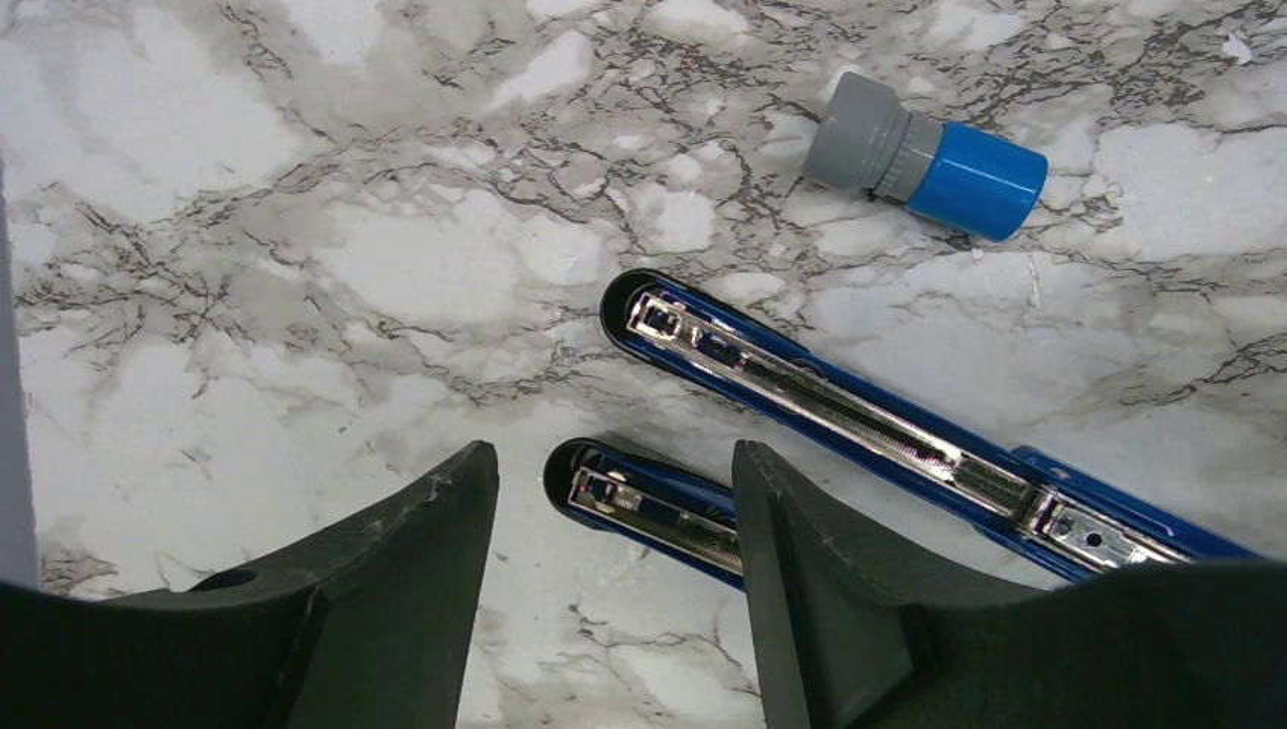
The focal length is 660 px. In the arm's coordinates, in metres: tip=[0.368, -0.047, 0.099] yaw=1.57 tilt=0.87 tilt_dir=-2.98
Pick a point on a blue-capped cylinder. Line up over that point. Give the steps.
Blue-capped cylinder: pixel (967, 178)
Spot straight below the gripper: (671, 422)
Error right in the image ≈ 0.089 m
Error up in the image ≈ 0.073 m
Image right, in the arm's axes = (cos(yaw), sin(yaw)) = (cos(1.57), sin(1.57)) = (0.001, 1.000)
Image up, in the arm's axes = (-sin(yaw), cos(yaw)) = (-1.000, 0.001)
Move = error right * image right + error up * image up = 0.089 * (0.001, 1.000) + 0.073 * (-1.000, 0.001) = (-0.073, 0.089) m
Goal = tip + move = (0.368, -0.047) + (-0.073, 0.089) = (0.295, 0.042) m
Distance to move = sqrt((-0.073)^2 + 0.089^2) = 0.115 m
Already lined up (within 0.02 m)? 0.115 >= 0.02, so no
